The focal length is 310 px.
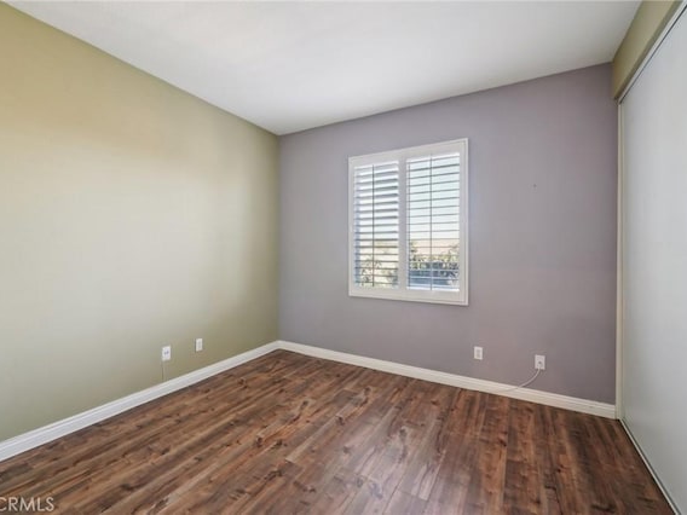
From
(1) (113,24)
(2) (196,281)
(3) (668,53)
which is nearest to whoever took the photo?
(3) (668,53)

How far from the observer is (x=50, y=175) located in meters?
2.10

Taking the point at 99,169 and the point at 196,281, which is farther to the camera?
the point at 196,281

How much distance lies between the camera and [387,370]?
334 centimetres

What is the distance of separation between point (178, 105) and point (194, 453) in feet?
9.42

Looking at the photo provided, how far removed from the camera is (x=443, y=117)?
3.03 m

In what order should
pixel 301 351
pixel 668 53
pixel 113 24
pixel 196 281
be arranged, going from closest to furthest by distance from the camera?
pixel 668 53
pixel 113 24
pixel 196 281
pixel 301 351

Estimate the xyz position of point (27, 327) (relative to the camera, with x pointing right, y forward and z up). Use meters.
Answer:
(-2.05, 2.01, -0.45)

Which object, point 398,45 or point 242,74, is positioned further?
point 242,74

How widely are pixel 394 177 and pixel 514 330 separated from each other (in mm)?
1859

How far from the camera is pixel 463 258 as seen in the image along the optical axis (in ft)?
9.56

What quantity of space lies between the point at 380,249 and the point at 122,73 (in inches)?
107

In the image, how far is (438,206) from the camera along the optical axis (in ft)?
9.92

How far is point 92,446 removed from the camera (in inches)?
80.6

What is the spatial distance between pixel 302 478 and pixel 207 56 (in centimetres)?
301

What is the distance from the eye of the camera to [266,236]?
12.9 feet

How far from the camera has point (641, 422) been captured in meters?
1.94

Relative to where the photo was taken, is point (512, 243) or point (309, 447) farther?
point (512, 243)

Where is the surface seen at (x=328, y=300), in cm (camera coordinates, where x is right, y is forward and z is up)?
(-18, 375, -52)

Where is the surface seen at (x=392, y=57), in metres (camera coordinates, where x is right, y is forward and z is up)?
(0.38, 2.39, 1.54)

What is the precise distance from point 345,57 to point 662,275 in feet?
8.15

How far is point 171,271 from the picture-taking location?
286 centimetres

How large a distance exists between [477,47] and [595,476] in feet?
9.41
